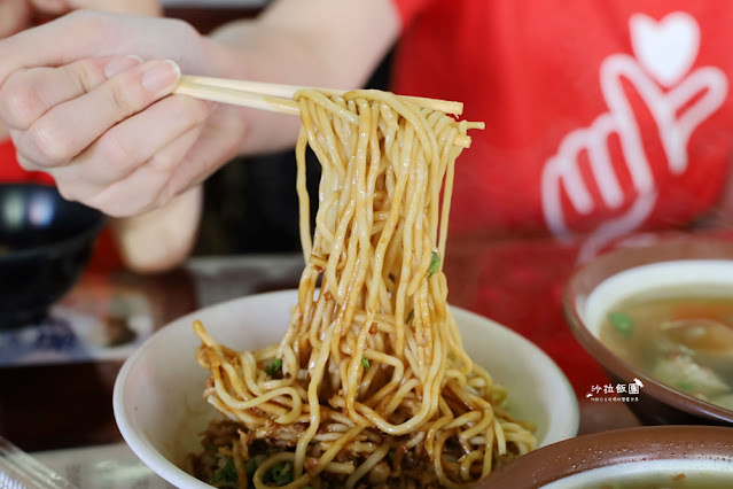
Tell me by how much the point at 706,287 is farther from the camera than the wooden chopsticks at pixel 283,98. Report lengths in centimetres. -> 9.0
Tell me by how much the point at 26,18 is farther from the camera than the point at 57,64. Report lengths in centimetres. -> 9.5
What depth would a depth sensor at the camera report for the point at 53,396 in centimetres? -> 46.7
